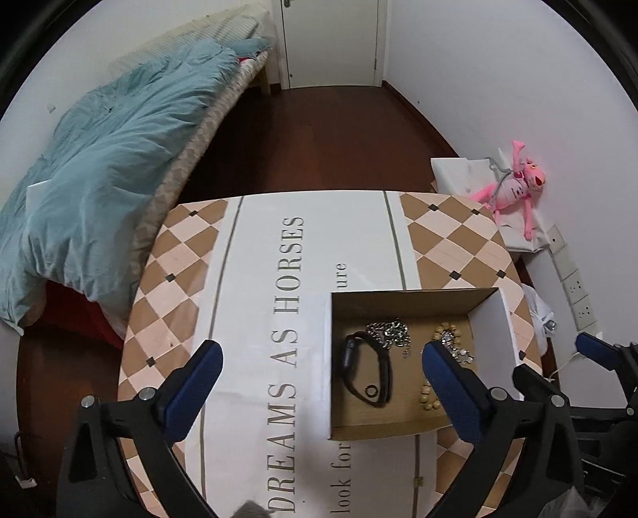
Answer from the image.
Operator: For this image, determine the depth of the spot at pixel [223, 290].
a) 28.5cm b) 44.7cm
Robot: a)
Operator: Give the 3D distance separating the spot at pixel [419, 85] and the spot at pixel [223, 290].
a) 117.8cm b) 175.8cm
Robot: b)
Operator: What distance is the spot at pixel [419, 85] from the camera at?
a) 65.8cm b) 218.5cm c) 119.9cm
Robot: c)
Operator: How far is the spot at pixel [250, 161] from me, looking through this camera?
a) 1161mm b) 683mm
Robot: a)
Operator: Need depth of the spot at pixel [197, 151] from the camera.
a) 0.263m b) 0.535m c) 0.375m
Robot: b)
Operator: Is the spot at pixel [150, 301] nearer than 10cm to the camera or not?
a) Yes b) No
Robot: b)
